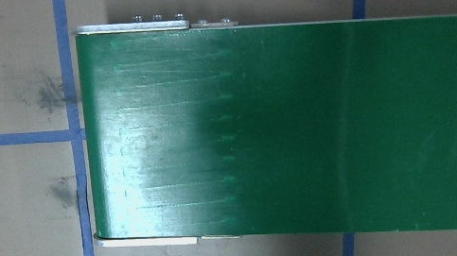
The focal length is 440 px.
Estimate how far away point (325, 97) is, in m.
0.309
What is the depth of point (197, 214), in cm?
33.2
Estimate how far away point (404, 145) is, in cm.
31.5
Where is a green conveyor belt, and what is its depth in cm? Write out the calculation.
Pixel: (337, 126)
Edge pixels: (285, 25), (293, 231)
Size in pixels = sqrt((293 - 285)^2 + (231 - 25)^2) = 206 px
Physical size ≈ 14.9 cm
Depth = focal length * physical size / size in pixels = 440 * 14.9 / 206 = 31.8 cm
